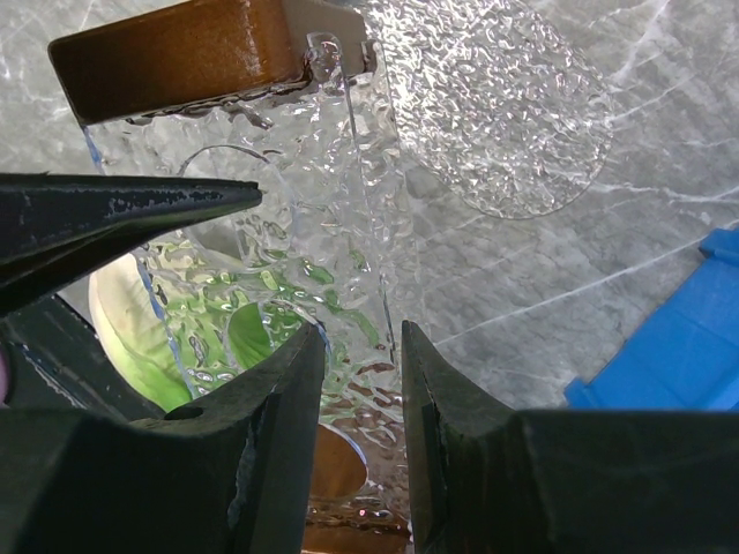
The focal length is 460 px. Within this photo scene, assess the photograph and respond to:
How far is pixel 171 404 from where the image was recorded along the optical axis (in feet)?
0.89

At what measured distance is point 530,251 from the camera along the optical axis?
0.32 m

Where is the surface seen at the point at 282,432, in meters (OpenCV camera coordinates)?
(-0.017, 0.028, 0.079)

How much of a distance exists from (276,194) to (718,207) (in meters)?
0.31

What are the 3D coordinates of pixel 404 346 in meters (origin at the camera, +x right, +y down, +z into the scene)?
(0.007, 0.019, 0.121)

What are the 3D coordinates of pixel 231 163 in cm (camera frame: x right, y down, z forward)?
(-3.8, -2.9, 11.9)

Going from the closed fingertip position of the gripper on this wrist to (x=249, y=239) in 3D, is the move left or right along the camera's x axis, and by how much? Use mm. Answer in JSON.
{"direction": "left", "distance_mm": 32}

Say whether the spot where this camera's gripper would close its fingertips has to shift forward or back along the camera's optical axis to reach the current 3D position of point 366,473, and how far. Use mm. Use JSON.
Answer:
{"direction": "forward", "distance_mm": 19}

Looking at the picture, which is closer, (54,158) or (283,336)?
(283,336)

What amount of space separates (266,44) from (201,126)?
0.03 m

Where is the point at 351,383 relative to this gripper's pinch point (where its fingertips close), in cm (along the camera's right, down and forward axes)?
(-0.3, 1.7, 0.0)

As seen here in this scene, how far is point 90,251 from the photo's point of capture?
0.10 metres

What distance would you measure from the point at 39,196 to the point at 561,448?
0.295 feet

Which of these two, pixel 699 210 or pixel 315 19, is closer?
pixel 315 19

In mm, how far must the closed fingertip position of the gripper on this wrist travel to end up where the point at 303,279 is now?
29

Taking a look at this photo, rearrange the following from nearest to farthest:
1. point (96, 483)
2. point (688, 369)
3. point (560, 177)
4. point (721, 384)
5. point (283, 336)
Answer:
point (96, 483)
point (283, 336)
point (721, 384)
point (688, 369)
point (560, 177)

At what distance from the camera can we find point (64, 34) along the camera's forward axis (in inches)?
13.09

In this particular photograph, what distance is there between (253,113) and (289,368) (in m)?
0.06

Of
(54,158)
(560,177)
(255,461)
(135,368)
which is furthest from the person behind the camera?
(54,158)

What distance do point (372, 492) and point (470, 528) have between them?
5.37 inches

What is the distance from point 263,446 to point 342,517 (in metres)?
0.12

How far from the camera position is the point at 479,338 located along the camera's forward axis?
0.34 metres

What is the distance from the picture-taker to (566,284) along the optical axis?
1.052 ft

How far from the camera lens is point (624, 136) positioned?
29.5 centimetres

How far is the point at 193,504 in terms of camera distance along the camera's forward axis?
51mm

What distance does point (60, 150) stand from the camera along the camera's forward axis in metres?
0.35
